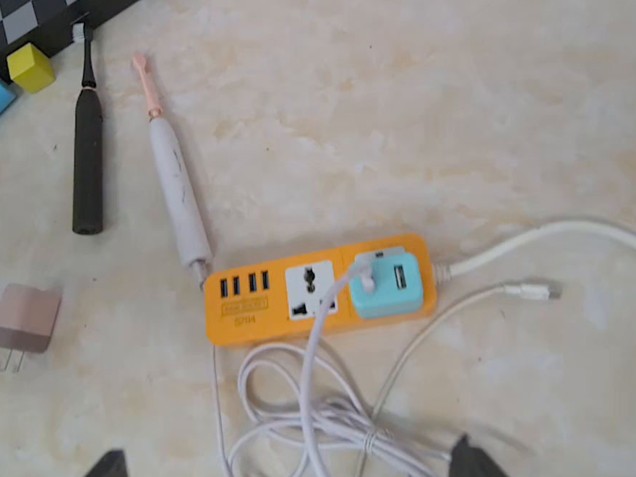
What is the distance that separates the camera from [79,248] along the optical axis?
0.415m

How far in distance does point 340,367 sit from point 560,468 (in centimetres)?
14.0

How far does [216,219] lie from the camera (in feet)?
1.291

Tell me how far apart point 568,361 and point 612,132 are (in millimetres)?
152

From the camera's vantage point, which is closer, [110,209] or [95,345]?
[95,345]

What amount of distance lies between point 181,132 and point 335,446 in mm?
272

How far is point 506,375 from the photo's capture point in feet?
1.047

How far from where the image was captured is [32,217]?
435mm

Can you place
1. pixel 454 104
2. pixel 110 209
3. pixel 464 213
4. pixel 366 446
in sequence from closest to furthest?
pixel 366 446
pixel 464 213
pixel 454 104
pixel 110 209

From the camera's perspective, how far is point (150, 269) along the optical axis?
1.294 feet

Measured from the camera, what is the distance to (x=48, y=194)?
438mm

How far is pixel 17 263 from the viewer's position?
425 millimetres

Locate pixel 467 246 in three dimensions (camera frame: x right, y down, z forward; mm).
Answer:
(103, 4, 346)

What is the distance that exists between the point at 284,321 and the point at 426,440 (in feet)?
0.374

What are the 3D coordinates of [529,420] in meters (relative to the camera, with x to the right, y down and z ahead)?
(0.128, 0.102, 0.311)

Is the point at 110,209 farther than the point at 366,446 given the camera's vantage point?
Yes

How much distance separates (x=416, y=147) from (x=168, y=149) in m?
0.203

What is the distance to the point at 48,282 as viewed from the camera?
41.2 cm

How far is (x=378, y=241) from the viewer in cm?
33.0

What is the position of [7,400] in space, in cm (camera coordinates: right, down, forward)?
(-25.5, 12.2, 39.1)

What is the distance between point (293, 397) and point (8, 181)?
341 mm

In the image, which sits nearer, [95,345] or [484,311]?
[484,311]

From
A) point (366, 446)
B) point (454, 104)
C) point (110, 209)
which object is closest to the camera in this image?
point (366, 446)
